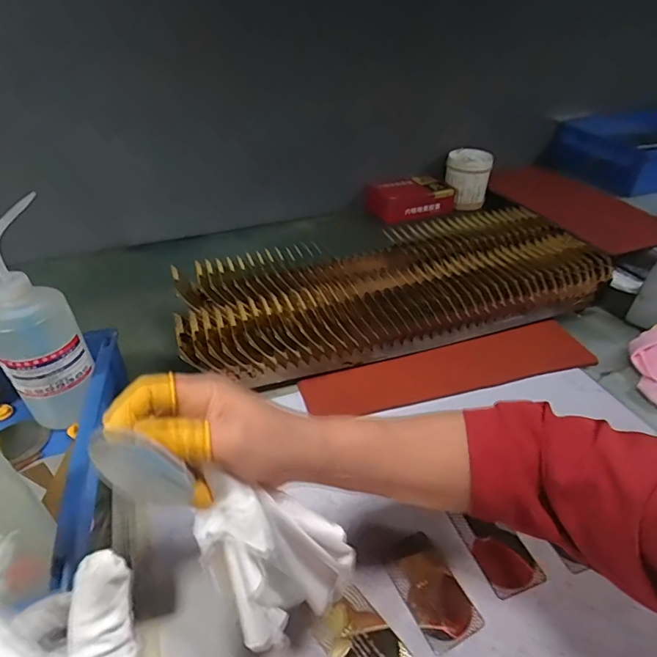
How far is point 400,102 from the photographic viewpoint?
0.906 metres

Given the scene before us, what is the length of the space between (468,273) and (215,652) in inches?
19.36

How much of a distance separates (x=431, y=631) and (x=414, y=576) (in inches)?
1.62

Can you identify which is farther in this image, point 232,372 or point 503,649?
point 232,372

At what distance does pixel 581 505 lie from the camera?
0.933 ft

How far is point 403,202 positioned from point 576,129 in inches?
17.61

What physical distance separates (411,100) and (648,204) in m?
0.540

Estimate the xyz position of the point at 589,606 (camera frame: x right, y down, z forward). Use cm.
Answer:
(21.3, 22.7, 36.8)

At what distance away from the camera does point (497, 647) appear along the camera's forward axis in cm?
34.6

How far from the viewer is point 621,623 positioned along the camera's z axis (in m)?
0.356

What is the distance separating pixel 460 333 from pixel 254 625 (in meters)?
0.440

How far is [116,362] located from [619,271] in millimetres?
781

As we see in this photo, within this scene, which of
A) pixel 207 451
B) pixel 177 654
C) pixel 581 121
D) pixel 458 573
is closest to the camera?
pixel 207 451

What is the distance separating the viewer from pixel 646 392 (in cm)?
55.2

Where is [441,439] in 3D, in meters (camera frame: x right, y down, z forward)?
(0.078, 0.077, 0.312)

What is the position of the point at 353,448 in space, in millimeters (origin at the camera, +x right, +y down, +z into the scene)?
(16, 77, 288)

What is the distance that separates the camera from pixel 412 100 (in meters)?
0.877

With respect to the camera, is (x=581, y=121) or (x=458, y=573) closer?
(x=458, y=573)

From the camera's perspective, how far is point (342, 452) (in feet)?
0.935

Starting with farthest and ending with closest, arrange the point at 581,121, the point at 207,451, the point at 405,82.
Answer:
the point at 581,121, the point at 405,82, the point at 207,451

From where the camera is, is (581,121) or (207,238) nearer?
(207,238)

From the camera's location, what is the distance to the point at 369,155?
1.051 metres

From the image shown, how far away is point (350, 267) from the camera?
0.668 m
